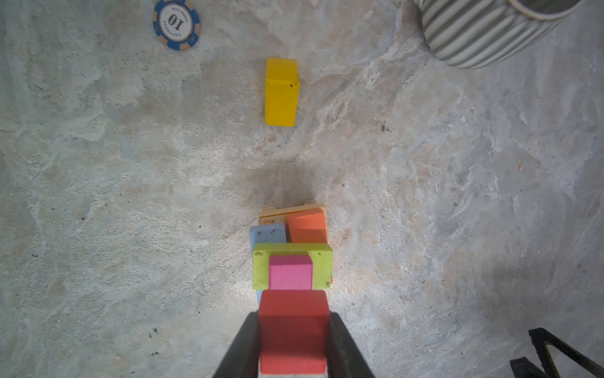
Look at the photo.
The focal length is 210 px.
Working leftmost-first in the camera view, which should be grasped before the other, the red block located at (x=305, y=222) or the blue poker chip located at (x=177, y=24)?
The blue poker chip.
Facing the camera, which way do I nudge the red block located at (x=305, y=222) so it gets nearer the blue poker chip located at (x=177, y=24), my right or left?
Right.
